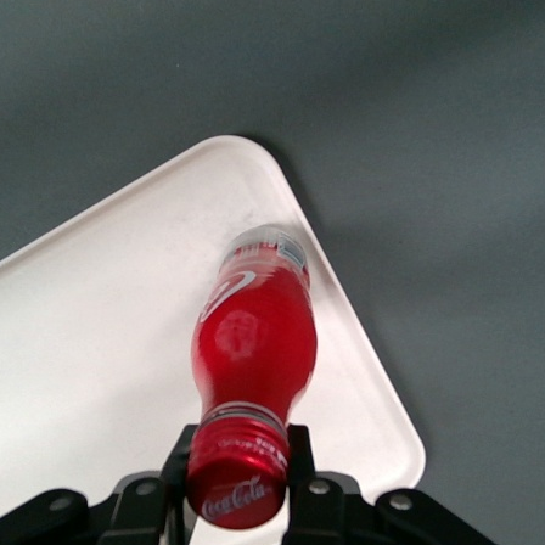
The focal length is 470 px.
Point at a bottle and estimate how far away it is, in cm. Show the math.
Pixel: (256, 333)
Endpoints: (194, 375), (309, 379)
Span in pixels = √((309 - 194)² + (379 - 375)²) = 115 px
True span ≈ 4.1 cm
Depth = focal length × true span / span in pixels = 470 × 4.1 / 115 = 16.8 cm
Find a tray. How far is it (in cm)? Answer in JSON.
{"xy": [39, 378], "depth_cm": 32.1}
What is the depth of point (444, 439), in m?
0.317
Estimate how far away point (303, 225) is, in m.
0.282
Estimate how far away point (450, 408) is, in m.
0.311
